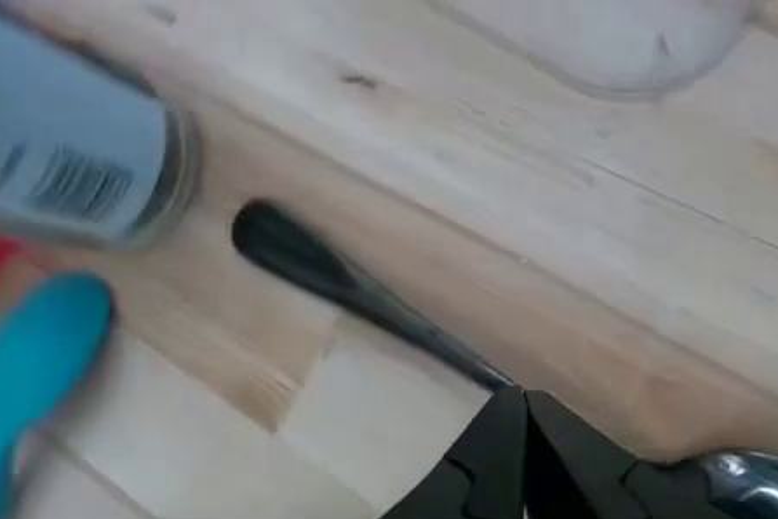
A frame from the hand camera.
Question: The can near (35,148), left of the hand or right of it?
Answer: left

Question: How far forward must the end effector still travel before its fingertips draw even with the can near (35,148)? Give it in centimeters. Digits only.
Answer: 3.6

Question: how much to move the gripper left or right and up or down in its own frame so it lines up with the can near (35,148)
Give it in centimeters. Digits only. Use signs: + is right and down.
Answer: (-10.9, -4.6)

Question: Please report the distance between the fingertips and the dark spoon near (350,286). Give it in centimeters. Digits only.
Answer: 7.4

